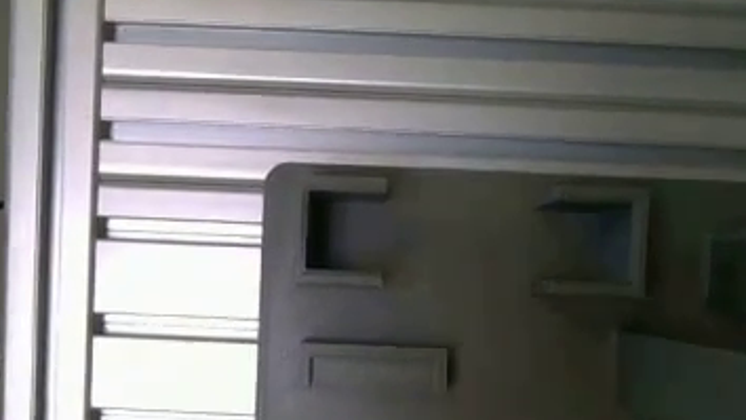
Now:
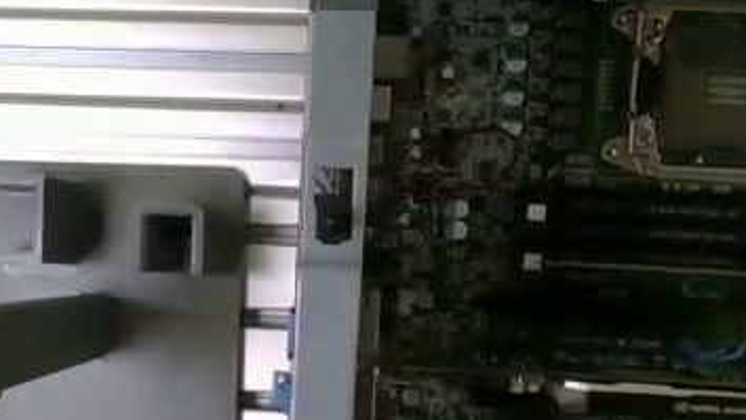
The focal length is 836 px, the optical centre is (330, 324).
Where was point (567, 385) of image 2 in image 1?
out of view
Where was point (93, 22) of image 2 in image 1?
[626, 13]
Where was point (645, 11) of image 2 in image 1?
out of view
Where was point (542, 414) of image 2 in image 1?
out of view
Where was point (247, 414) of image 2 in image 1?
out of view
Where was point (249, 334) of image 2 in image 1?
out of view
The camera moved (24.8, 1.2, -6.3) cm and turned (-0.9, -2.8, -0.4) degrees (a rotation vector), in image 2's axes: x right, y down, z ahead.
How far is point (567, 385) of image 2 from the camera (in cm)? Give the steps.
Same point in image 1: out of view, so can't triangulate
Depth by eye ≈ 30.0 cm
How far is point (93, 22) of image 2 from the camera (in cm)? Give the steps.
Same point in image 1: (626, 13)
Lens distortion: small
With the camera's turn undone = (626, 13) rotated by (0.9, 2.8, 0.4) degrees = (677, -6)
Disparity in x = 677 - 93 = 584 px
Pixels from centre = 677 - 330 = 347 px
Depth = (focal length × move right - pixels from centre × move ahead) / disparity = (836 × 24.8 - 347 × (-6.3)) / 584 = (20732.8 - (-2186.1)) / 584 = 22918.9 / 584 = 39.2 cm
